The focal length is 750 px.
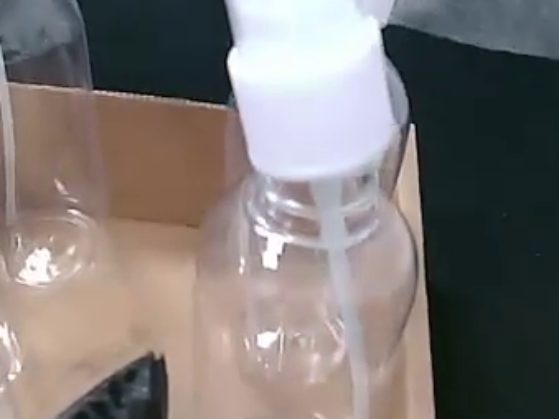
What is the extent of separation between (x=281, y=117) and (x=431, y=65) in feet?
0.851

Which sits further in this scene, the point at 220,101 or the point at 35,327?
the point at 220,101

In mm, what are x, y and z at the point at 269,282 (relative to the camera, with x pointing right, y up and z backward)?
(-2, -14, -141)

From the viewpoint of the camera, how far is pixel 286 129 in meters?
0.116

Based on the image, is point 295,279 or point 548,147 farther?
point 548,147

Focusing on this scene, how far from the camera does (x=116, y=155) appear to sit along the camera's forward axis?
24.4 centimetres

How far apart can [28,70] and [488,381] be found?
15.5cm

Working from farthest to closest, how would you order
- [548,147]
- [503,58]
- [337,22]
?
[503,58] > [548,147] > [337,22]

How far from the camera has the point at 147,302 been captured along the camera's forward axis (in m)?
0.235

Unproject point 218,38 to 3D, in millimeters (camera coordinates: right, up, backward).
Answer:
(-30, 83, -372)

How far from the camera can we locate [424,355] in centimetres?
16.2

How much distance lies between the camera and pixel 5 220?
22.7 cm

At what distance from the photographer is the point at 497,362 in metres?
0.228

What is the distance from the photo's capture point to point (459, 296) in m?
0.247

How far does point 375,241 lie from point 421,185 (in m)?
0.160

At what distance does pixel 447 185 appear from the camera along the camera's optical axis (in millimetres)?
290

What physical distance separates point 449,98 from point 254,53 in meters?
0.240

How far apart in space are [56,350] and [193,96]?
15.0 centimetres

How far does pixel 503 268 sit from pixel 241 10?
0.176m

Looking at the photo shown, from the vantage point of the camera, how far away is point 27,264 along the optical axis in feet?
0.777

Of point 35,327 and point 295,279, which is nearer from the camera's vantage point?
point 295,279

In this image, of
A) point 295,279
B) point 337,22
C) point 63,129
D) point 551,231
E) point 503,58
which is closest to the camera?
point 337,22

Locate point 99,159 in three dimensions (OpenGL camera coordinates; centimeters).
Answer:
(-5.7, 1.6, -23.8)
